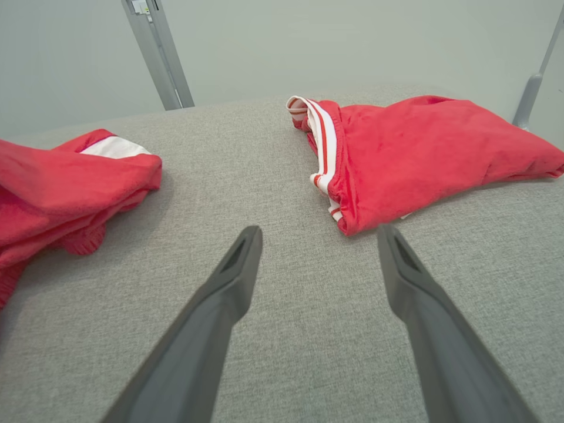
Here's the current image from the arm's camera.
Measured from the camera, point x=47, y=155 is 22.1 centimetres away.
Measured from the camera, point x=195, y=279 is 19.6 centimetres away.
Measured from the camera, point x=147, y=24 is 63.7 centimetres away.
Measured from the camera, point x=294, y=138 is 31.2 centimetres away.
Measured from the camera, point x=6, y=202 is 17.8 centimetres away.
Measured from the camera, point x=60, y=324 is 18.5 centimetres away.
